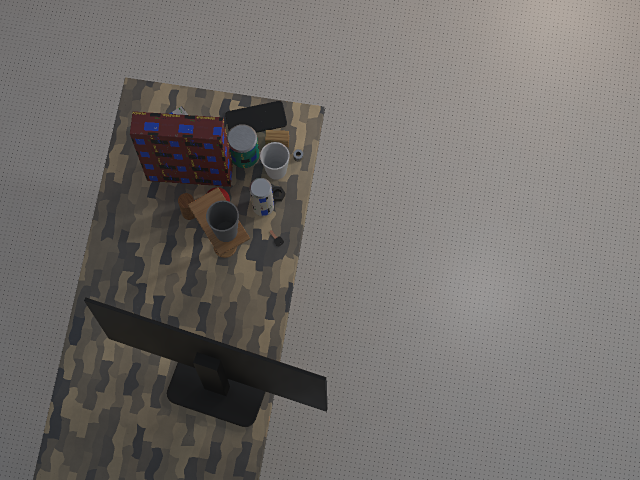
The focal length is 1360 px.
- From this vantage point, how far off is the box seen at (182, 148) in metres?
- Around 3.14m.
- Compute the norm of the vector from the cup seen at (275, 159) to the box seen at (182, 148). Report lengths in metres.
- Roughly 0.31m in a straight line.
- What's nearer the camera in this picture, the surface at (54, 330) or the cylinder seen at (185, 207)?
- The cylinder seen at (185, 207) is closest.
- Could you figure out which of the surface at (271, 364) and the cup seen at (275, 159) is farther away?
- the cup seen at (275, 159)
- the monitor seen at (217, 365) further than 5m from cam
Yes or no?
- no
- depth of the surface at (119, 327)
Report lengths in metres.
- 2.98m from the camera.
